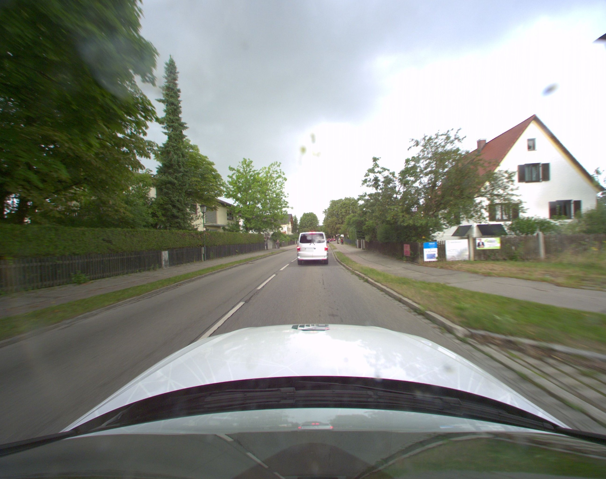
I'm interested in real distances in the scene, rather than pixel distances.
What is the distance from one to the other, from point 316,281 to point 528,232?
10.2 m

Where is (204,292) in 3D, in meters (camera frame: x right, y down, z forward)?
(-3.23, 1.68, 7.11)

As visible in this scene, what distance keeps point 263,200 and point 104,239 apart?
822 inches

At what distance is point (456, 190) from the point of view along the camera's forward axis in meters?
11.3

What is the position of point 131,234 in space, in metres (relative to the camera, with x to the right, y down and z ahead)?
(-8.47, -0.19, 10.94)

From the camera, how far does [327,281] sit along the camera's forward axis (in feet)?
26.3

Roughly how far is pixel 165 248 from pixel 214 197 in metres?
6.84

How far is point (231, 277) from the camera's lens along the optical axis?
10.0 metres

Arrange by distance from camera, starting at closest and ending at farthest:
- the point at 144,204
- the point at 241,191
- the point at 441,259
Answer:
the point at 441,259 < the point at 144,204 < the point at 241,191

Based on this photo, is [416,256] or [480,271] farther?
[416,256]

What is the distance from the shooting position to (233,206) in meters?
32.2

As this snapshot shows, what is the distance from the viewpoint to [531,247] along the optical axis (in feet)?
33.4

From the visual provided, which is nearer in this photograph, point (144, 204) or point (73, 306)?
point (73, 306)

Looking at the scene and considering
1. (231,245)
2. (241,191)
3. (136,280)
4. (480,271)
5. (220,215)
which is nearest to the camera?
(480,271)

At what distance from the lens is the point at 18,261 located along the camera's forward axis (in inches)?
275

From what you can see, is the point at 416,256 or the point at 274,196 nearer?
the point at 416,256

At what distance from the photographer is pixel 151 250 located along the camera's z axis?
12269 millimetres

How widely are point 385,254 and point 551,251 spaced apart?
27.0 feet

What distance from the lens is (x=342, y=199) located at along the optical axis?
63.1 metres

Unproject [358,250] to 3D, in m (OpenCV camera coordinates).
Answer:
(5.54, 1.31, 24.25)

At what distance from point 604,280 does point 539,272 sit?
1.29 m

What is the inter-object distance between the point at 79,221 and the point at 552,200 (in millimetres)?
28776

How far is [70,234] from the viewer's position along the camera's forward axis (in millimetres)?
8399
